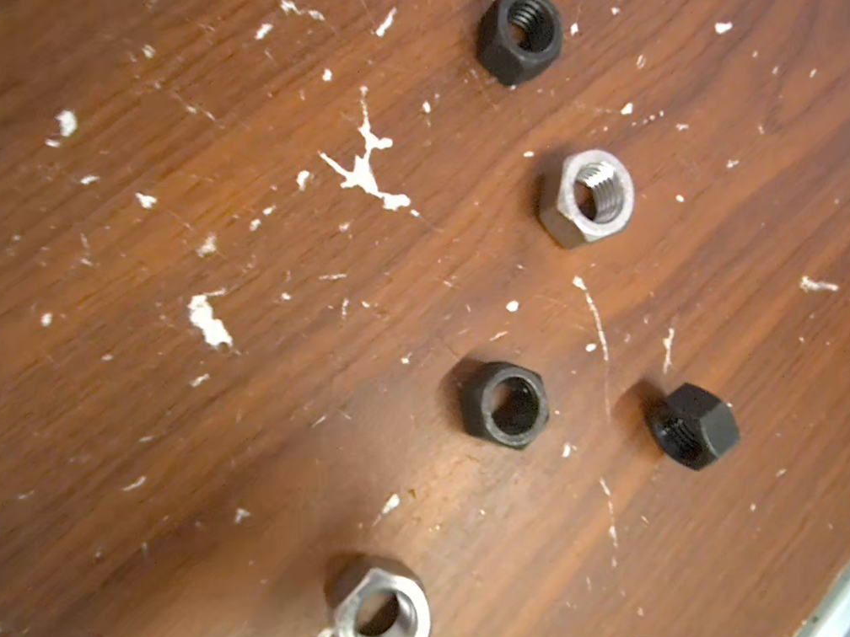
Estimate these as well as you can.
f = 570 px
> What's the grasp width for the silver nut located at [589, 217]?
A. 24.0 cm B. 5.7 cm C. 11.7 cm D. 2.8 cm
D
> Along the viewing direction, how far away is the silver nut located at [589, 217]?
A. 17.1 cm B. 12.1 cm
A
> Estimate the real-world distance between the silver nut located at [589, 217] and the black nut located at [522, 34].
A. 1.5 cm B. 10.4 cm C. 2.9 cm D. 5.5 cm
D
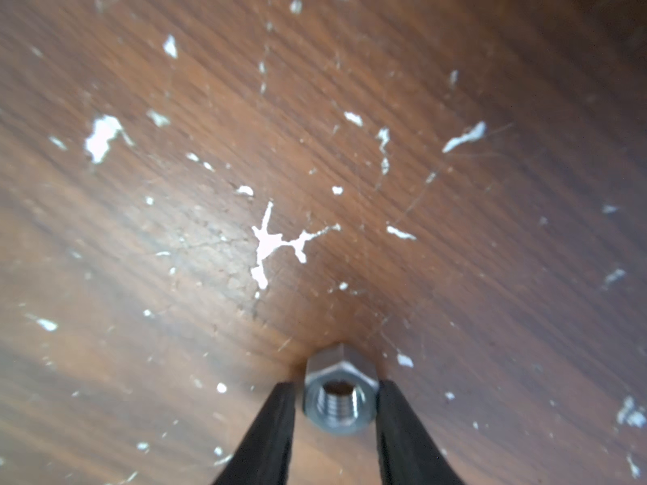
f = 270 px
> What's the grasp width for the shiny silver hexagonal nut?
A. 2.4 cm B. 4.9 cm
A
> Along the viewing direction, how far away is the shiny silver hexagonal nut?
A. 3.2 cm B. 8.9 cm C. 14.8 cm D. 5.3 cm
B
